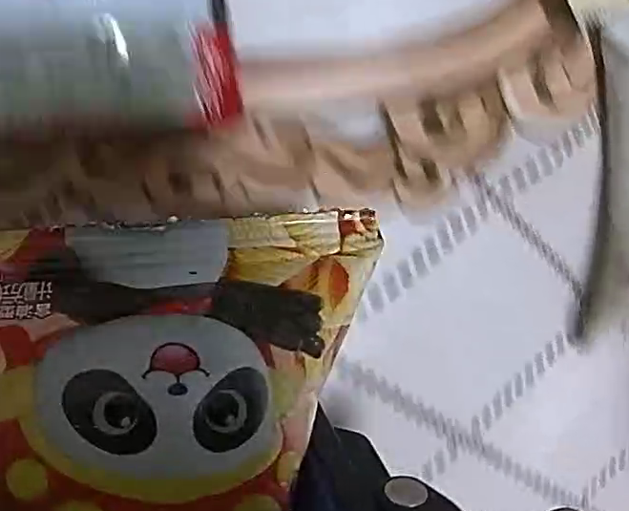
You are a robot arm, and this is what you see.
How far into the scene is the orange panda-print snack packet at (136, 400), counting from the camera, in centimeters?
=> About 7.6 centimeters.
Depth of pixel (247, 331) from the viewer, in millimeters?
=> About 82 millimeters.
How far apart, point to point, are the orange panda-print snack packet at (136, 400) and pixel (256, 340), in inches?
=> About 0.7 inches.
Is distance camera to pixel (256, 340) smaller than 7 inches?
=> Yep.
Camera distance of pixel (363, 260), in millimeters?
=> About 92 millimeters.
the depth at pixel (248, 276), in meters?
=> About 0.084 meters.
